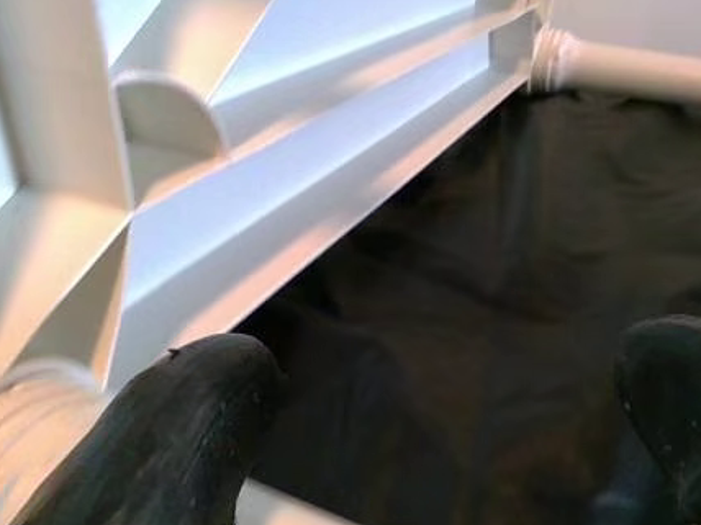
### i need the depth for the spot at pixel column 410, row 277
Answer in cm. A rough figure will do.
approximately 28cm

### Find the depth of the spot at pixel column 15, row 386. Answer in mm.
approximately 144mm

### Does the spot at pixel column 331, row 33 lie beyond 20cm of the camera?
yes

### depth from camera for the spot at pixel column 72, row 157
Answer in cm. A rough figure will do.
approximately 16cm

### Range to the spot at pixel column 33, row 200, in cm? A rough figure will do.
approximately 17cm

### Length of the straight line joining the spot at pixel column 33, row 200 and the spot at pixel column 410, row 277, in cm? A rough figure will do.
approximately 15cm

